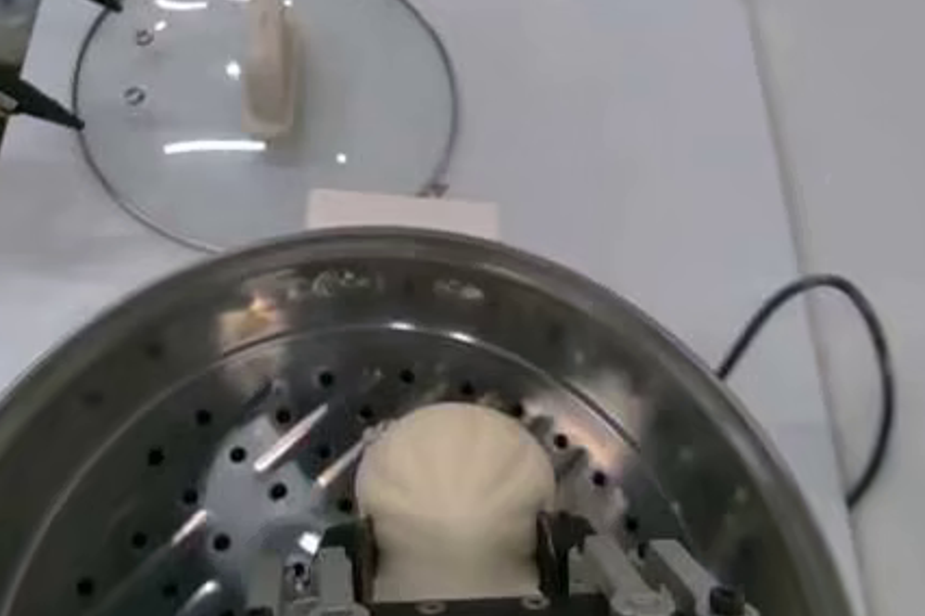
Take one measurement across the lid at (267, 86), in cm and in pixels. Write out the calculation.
Actual span ~ 27.8 cm
Edges: (82, 138), (438, 39)
Apparent span = sqrt((438 - 82)**2 + (138 - 39)**2) = 370 px
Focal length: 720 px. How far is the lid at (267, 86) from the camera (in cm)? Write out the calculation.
Distance from the camera = focal length * actual span / apparent span = 720 * 27.8 / 370 = 54.1 cm
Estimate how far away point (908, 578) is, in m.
0.46
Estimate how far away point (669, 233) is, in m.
0.55
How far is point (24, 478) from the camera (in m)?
0.25
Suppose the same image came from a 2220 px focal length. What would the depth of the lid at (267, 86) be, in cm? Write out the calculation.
Distance from the camera = focal length * actual span / apparent span = 2220 * 27.8 / 370 = 166.8 cm
